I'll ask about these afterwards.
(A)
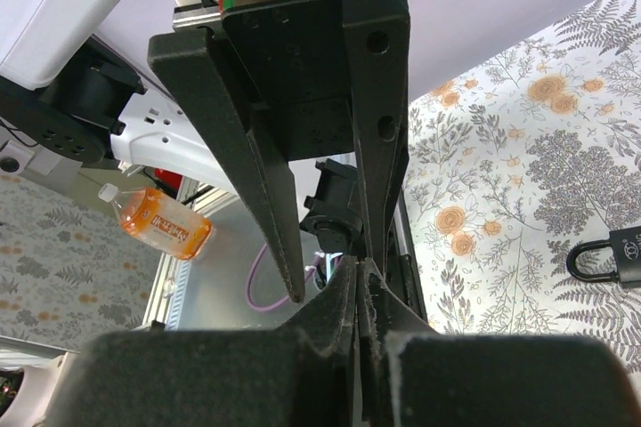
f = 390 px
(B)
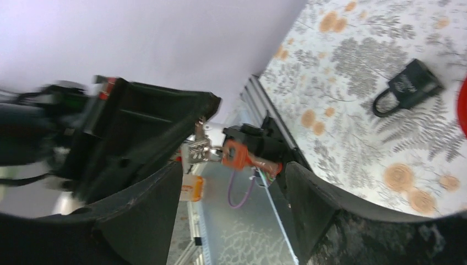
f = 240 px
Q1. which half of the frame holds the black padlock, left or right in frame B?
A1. right

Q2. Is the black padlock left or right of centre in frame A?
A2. right

